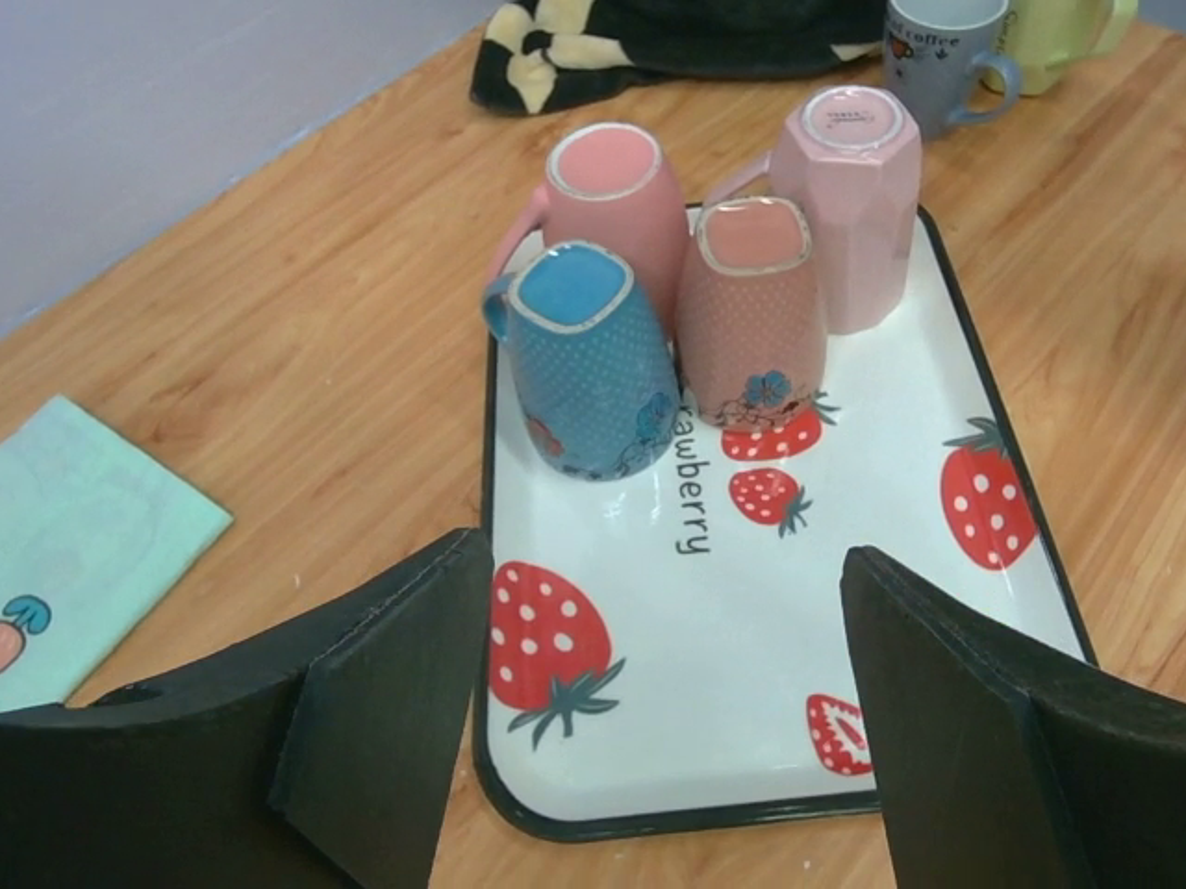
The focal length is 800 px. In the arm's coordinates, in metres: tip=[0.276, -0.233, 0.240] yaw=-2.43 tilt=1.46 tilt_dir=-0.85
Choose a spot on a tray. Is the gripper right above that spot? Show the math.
Tray: at (705, 736)
Spot straight below the gripper: (720, 789)
Error right in the picture ≈ -0.006 m
Error up in the picture ≈ 0.022 m
Picture right, in the arm's axes = (cos(yaw), sin(yaw)) = (cos(-2.43), sin(-2.43)) = (-0.757, -0.653)
Picture up, in the arm's axes = (-sin(yaw), cos(yaw)) = (0.653, -0.757)
Move = error right · picture right + error up · picture up = -0.006 · (-0.757, -0.653) + 0.022 · (0.653, -0.757) = (0.019, -0.013) m
New position = tip + move = (0.276, -0.233) + (0.019, -0.013) = (0.295, -0.246) m
Distance to move = √(0.019² + (-0.013)²) = 0.023 m
Lined up (within 0.02 m)? 0.023 ≥ 0.02, so no
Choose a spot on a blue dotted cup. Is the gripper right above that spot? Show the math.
Blue dotted cup: at (569, 313)
Spot straight below the gripper: (720, 789)
Error right in the picture ≈ -0.055 m
Error up in the picture ≈ 0.170 m
Picture right, in the arm's axes = (cos(yaw), sin(yaw)) = (cos(-2.43), sin(-2.43)) = (-0.757, -0.653)
Picture up, in the arm's axes = (-sin(yaw), cos(yaw)) = (0.653, -0.757)
Move = error right · picture right + error up · picture up = -0.055 · (-0.757, -0.653) + 0.170 · (0.653, -0.757) = (0.153, -0.093) m
New position = tip + move = (0.276, -0.233) + (0.153, -0.093) = (0.429, -0.326) m
Distance to move = √(0.153² + (-0.093)²) = 0.179 m
Lined up (within 0.02 m)? 0.179 ≥ 0.02, so no
